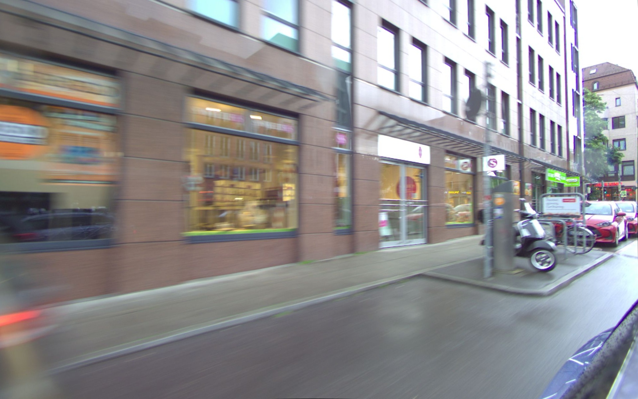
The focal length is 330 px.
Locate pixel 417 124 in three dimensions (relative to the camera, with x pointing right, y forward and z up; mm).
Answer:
(2744, 8785, 1824)

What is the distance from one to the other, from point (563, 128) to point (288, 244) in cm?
2274

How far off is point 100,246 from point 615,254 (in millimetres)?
11763

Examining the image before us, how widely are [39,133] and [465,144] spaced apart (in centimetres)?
1162

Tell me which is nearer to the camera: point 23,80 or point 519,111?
point 23,80

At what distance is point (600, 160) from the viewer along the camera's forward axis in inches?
1586

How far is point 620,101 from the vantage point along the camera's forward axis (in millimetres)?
48346

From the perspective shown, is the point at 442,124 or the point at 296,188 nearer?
the point at 296,188

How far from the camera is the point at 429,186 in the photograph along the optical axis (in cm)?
1101

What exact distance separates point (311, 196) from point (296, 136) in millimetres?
1357

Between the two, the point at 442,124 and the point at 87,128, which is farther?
the point at 442,124

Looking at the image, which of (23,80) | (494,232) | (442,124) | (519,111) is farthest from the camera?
(519,111)

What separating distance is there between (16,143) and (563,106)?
26713 mm

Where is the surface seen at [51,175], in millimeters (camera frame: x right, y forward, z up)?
(-3812, 4774, 286)

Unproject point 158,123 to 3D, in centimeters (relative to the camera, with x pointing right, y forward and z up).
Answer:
(-262, 552, 117)

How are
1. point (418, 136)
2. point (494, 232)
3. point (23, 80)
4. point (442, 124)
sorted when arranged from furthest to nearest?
point (442, 124), point (418, 136), point (494, 232), point (23, 80)

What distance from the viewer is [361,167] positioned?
8747 millimetres

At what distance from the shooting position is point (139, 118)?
5.33 m

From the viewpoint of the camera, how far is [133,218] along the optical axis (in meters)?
5.25

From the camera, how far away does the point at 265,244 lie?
6.93 meters

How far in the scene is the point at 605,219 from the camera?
1064cm

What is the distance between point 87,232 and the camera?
5005 millimetres

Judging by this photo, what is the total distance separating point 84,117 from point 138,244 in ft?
6.67
